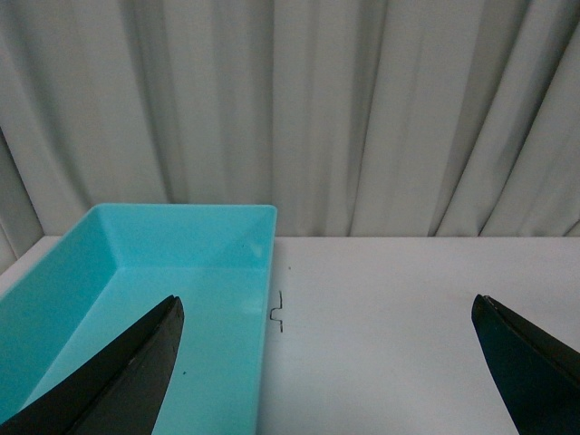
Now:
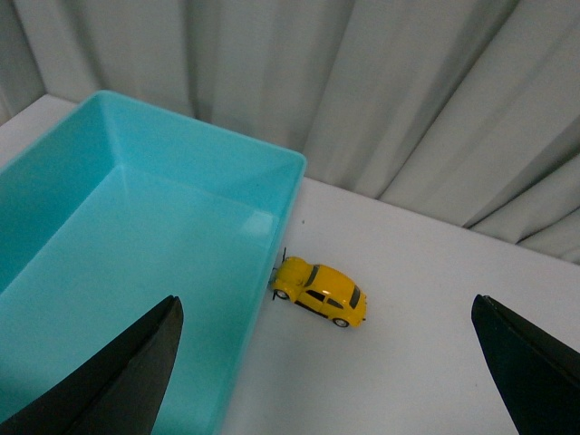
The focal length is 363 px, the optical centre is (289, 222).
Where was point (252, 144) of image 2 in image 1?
[227, 210]
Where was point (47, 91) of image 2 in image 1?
[45, 233]
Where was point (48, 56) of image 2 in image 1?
[45, 200]
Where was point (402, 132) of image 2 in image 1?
[344, 170]
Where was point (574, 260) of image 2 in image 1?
[531, 234]
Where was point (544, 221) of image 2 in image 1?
[487, 207]
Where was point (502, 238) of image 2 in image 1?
[464, 235]
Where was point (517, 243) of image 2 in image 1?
[478, 235]
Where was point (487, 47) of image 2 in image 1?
[375, 88]
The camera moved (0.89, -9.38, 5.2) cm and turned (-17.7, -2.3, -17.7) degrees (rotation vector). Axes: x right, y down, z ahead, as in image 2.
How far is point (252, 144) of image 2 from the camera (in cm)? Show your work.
Match in image 1: (227, 210)
Lens distortion: small
With the camera's turn undone = (227, 210) rotated by (17.7, 2.3, 17.7) degrees = (263, 77)
Disparity in y = 77 - 144 = -67 px
Pixels from centre = 77 - 222 = -145 px
Depth = (focal length * move down - pixels from centre * move ahead) / disparity = (363 * (-9.38) - (-145) * 5.2) / (-67) = (-3404.94 - (-754)) / (-67) = -2650.94 / (-67) = 39.6 cm
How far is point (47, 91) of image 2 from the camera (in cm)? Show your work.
Match in image 1: (45, 233)
Lens distortion: small
With the camera's turn undone = (45, 233) rotated by (17.7, 2.3, 17.7) degrees = (75, 43)
Disparity in y = 43 - 91 = -48 px
Pixels from centre = 43 - 222 = -179 px
Depth = (focal length * move down - pixels from centre * move ahead) / disparity = (363 * (-9.38) - (-179) * 5.2) / (-48) = (-3404.94 - (-930.8)) / (-48) = -2474.14 / (-48) = 51.5 cm
